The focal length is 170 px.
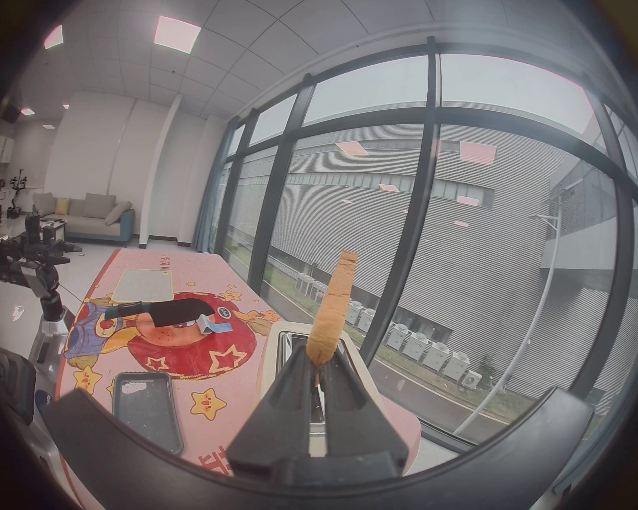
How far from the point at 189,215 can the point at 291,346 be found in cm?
404.6

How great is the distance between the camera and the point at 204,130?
2.71 metres

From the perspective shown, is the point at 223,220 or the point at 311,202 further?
the point at 223,220

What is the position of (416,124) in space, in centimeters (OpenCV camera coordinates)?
(67.2, -89.5, 90.6)

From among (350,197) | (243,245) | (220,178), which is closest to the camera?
(350,197)

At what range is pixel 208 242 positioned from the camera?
3325 millimetres

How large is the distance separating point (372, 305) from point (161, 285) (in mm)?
1128

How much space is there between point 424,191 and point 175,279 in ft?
4.08

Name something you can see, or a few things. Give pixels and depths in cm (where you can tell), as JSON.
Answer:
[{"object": "bread", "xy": [333, 308], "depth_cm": 8.0}, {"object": "toaster", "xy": [286, 352]}]

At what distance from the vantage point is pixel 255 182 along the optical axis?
223.5 cm

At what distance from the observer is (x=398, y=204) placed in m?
1.01

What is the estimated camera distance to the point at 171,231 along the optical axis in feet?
9.78

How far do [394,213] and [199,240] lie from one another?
3.68 metres

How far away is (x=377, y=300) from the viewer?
107.3 cm

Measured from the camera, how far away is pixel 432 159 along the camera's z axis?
2.625ft

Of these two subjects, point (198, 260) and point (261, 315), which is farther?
point (198, 260)

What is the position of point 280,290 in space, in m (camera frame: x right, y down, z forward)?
(-0.392, 0.371, 1.742)

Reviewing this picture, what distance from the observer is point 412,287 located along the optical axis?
925 mm
